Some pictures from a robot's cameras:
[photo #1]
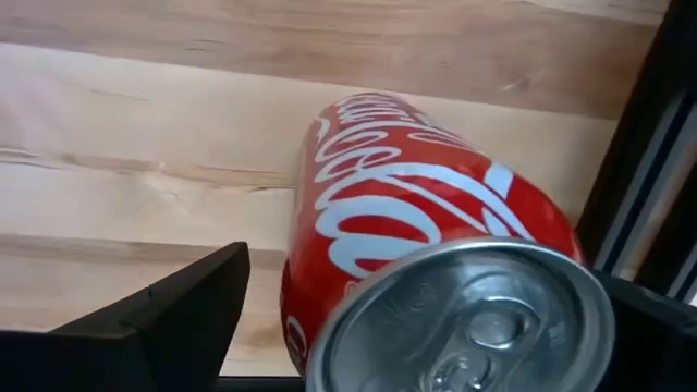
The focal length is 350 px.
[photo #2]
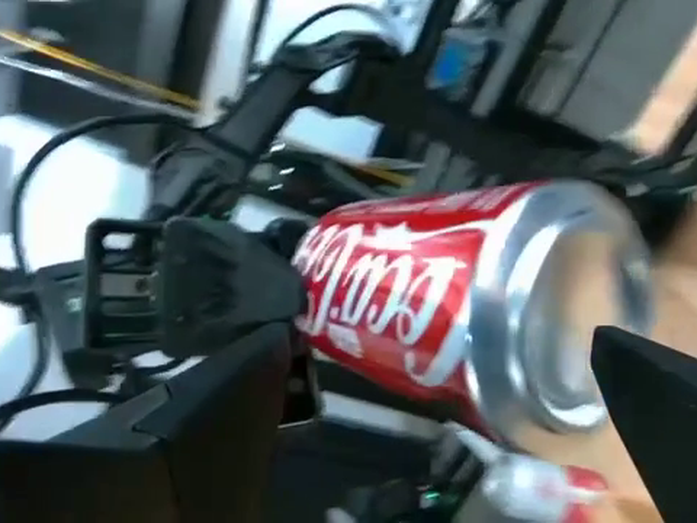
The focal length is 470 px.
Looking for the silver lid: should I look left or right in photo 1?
right
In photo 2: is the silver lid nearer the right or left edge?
right
